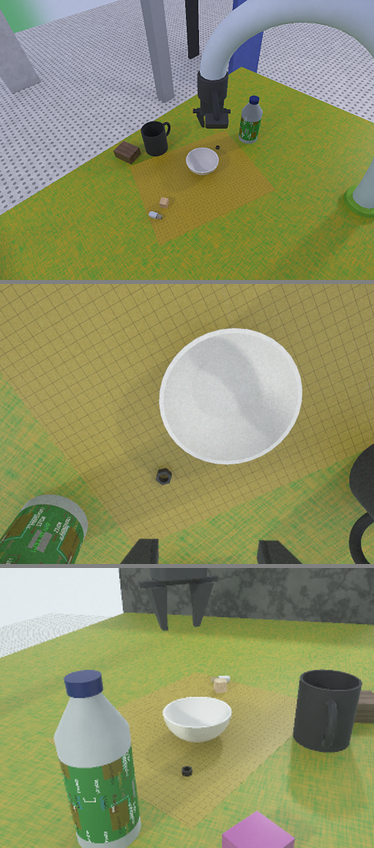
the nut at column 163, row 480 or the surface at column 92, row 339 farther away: the nut at column 163, row 480
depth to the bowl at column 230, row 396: 26.7 cm
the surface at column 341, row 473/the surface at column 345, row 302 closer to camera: the surface at column 345, row 302
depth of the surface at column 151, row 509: 31.4 cm
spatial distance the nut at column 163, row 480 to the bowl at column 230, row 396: 9.9 cm
